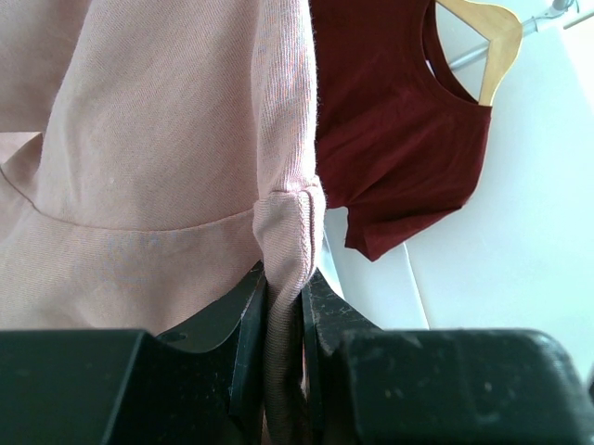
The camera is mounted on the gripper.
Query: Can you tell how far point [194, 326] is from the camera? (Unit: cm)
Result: 8.1 centimetres
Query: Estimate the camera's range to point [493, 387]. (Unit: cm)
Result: 3.0 centimetres
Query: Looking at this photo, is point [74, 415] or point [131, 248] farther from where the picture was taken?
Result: Point [131, 248]
